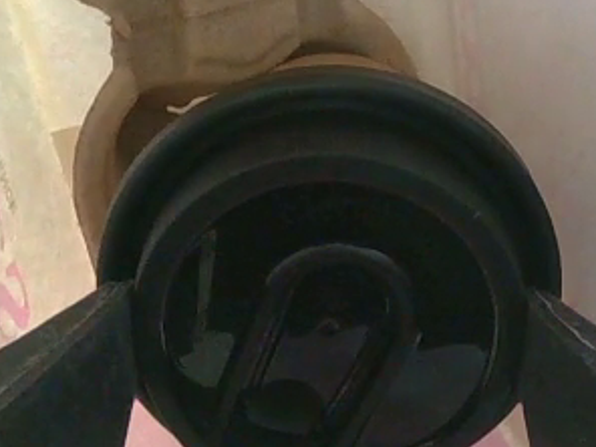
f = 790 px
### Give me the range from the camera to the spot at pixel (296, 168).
around 12.7 centimeters

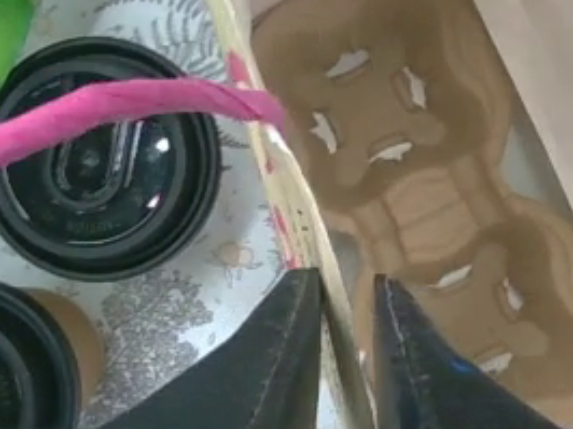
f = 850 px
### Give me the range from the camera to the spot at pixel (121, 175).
around 30.0 centimeters

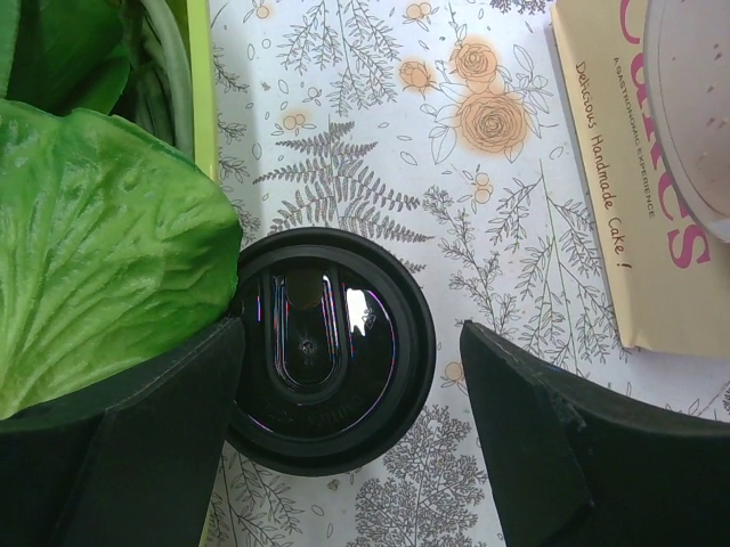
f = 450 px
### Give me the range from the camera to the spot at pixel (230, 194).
around 26.7 centimeters

